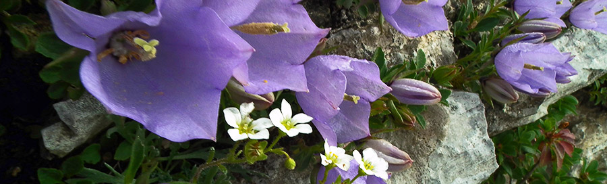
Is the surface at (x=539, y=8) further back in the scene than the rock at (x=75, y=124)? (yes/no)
yes

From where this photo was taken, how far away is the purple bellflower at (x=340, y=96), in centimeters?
~18.2 cm

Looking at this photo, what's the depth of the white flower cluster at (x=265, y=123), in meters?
~0.171 m

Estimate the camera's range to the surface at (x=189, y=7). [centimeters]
~14.4 cm

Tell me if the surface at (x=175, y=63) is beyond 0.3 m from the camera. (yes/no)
no

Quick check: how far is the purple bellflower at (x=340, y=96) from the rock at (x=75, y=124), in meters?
~0.070 m

